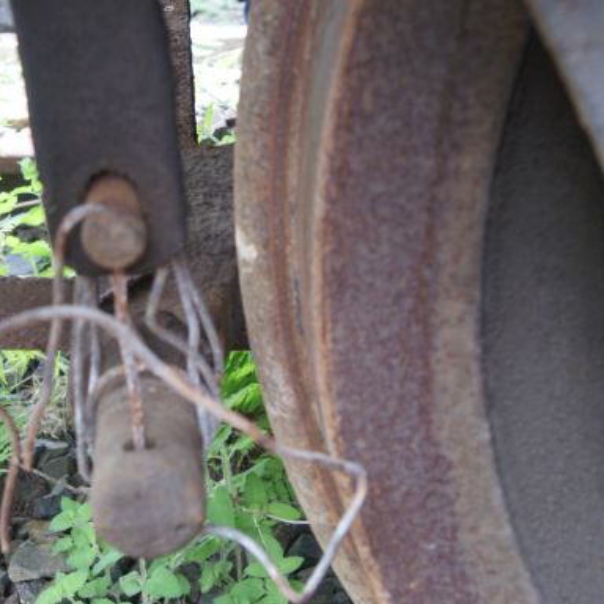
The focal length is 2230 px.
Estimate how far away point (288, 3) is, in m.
1.206
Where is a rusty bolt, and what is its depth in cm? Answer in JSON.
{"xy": [114, 224], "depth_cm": 119.5}
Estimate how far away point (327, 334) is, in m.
1.168
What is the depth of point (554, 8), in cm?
100.0
